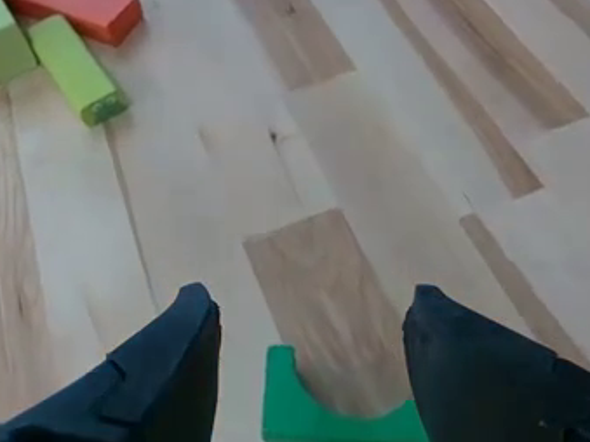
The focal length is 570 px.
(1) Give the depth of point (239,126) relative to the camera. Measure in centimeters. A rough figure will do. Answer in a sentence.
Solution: The z-distance from the camera to point (239,126) is 28 centimeters.
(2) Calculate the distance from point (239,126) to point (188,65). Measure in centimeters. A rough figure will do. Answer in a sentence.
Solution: The actual distance between point (239,126) and point (188,65) is close to 5 centimeters.
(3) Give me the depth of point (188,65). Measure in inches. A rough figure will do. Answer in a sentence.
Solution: From where the picture was taken, point (188,65) is about 12 inches away.
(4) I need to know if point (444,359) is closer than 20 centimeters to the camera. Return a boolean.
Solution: true
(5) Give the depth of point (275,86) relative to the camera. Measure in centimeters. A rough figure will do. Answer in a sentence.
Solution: From where the picture was taken, point (275,86) is about 29 centimeters away.
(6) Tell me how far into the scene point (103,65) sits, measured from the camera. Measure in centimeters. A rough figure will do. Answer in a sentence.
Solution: In this image, the depth of point (103,65) is roughly 30 centimeters.
